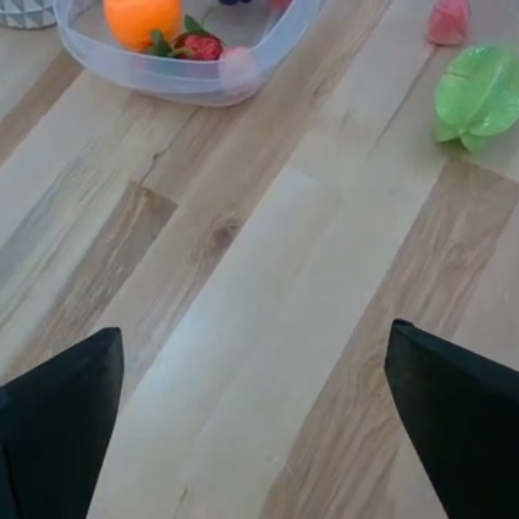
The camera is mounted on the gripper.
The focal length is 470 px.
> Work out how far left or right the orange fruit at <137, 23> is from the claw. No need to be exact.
Left: 0.06m
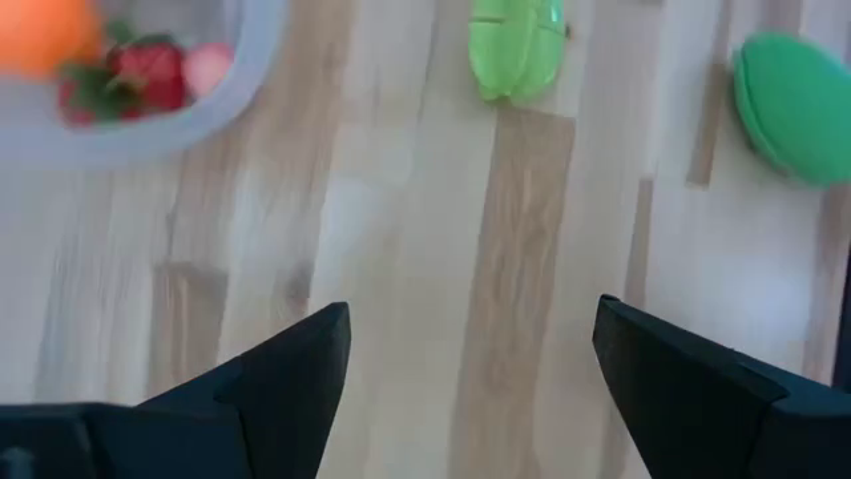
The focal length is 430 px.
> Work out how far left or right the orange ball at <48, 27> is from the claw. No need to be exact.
Left: 0.17m
